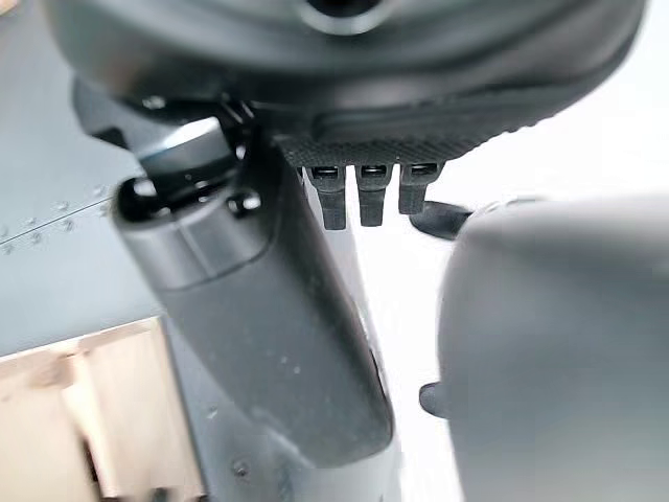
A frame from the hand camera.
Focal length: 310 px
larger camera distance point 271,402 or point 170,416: point 170,416
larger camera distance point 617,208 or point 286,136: point 617,208
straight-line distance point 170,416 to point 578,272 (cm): 25.8
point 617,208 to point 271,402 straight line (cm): 11.2
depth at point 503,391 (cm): 7.2
